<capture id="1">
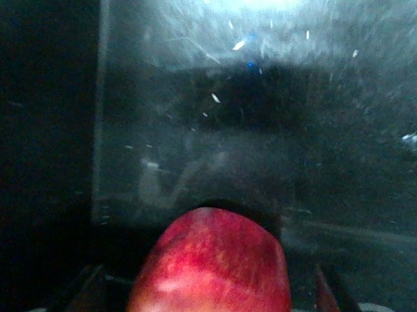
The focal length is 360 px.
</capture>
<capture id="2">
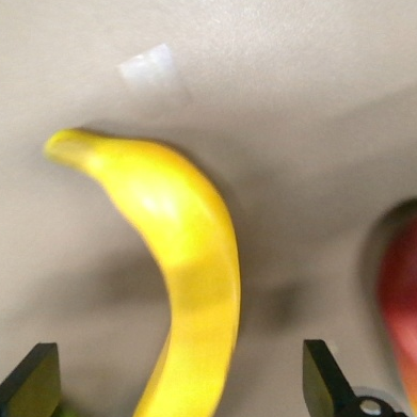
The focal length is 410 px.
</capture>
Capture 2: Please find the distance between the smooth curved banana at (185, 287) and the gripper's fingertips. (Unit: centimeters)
2.5 centimetres
